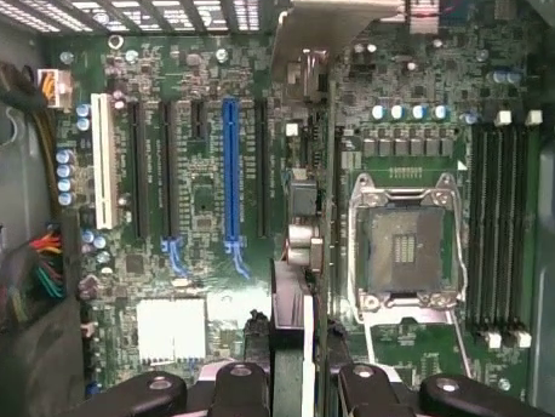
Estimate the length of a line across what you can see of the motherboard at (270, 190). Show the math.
Actual size ≈ 31.6 cm
Opposite edges: (59, 186), (534, 196)
Size in pixels = √((534 - 59)² + (196 - 186)²) = 475 px
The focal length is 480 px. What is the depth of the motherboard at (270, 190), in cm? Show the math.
Distance from the camera = focal length × actual size / size in pixels = 480 × 31.6 / 475 = 31.9 cm
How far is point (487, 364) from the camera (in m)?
0.33
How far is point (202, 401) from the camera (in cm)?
10.0
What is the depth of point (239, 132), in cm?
31.3
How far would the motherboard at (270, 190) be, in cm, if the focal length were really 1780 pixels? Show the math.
Distance from the camera = focal length × actual size / size in pixels = 1780 × 31.6 / 475 = 118.4 cm
